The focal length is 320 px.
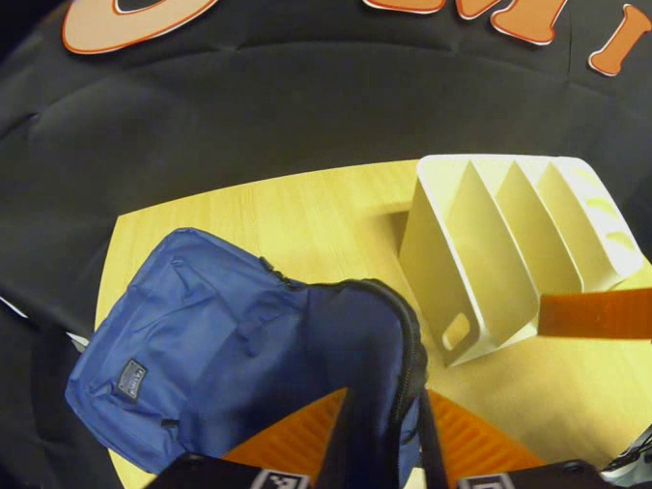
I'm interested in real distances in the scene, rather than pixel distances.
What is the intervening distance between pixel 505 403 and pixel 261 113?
584 millimetres

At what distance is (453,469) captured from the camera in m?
0.062

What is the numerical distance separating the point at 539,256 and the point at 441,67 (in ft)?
1.402

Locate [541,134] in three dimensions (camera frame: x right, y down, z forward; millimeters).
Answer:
(522, -338, 600)

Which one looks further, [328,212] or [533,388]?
[328,212]

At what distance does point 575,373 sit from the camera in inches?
9.82

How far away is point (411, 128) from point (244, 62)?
35.7cm

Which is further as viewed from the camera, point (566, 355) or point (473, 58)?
point (473, 58)

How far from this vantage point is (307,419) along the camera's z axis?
101 mm

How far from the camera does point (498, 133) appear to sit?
61.4cm

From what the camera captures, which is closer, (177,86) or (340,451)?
(340,451)

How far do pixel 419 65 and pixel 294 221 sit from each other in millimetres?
378

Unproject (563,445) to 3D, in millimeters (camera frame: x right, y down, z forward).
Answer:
(248, 249, 190)

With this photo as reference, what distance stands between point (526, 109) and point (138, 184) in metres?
0.841

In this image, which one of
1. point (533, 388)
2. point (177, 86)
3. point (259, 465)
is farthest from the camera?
point (177, 86)

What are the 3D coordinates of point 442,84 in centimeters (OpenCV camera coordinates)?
(20.2, -35.3, 48.6)

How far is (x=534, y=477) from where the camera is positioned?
0.043 metres

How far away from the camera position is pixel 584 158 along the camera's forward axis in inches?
22.38

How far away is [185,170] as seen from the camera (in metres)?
0.536

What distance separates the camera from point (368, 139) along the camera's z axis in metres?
0.581

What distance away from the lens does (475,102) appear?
20.98 inches

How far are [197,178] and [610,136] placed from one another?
3.198 ft

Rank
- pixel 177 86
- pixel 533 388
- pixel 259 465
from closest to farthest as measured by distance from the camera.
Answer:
pixel 259 465
pixel 533 388
pixel 177 86
